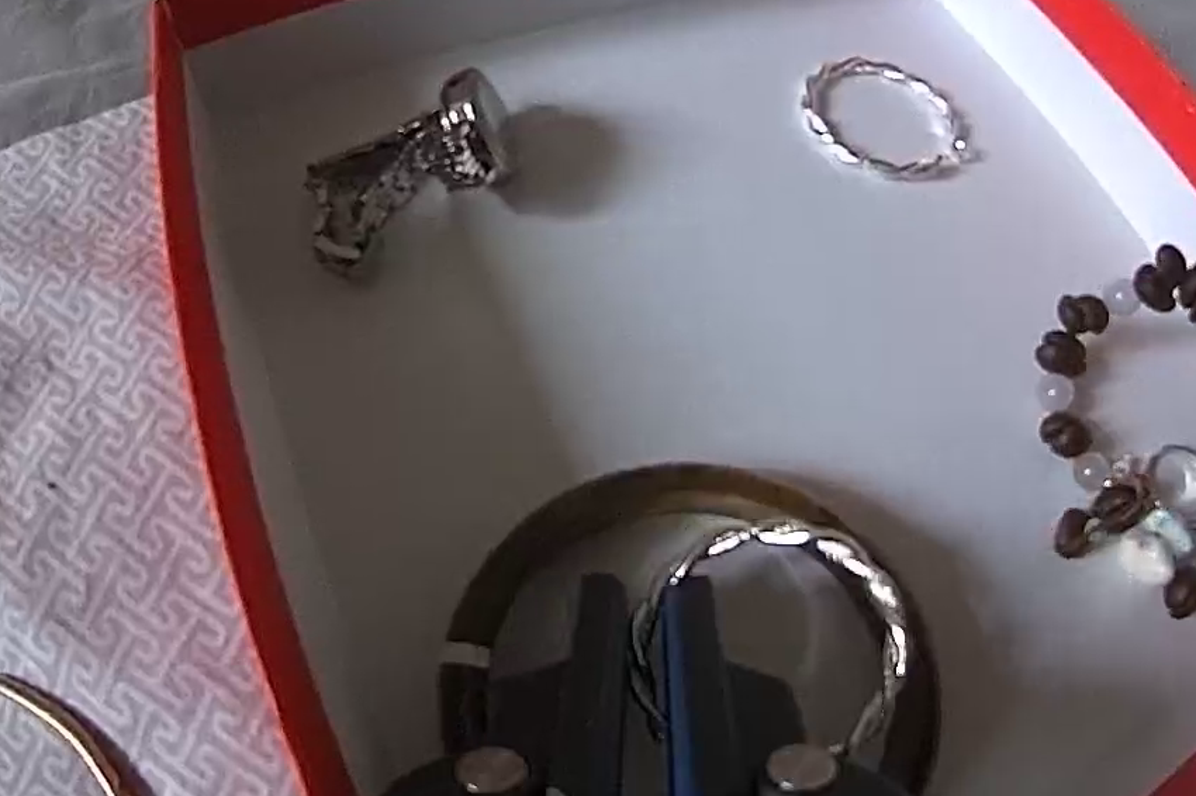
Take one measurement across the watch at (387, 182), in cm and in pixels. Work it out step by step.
Real span ≈ 4.4 cm
Edge pixels: (311, 229), (507, 110)
Span in the image = √((507 - 311)² + (229 - 110)²) = 229 px
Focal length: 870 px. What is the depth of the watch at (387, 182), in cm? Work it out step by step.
Distance from the camera = focal length · real span / span in the image = 870 · 4.4 / 229 = 16.7 cm
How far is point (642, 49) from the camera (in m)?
0.194
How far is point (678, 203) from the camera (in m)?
0.174
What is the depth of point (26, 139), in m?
0.164
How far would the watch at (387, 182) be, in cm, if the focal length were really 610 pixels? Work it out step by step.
Distance from the camera = focal length · real span / span in the image = 610 · 4.4 / 229 = 11.7 cm
